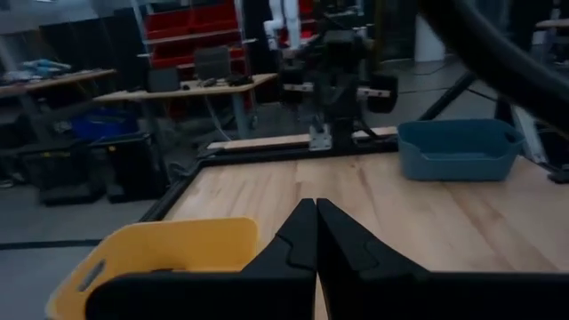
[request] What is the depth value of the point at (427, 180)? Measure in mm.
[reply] Looks like 546 millimeters.
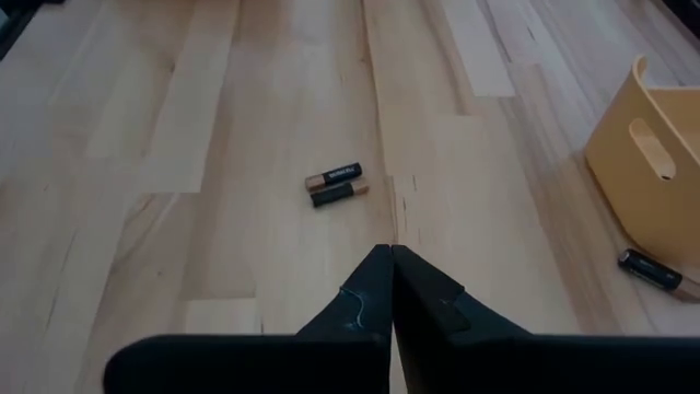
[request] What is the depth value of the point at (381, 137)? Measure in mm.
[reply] Looks like 296 millimeters.
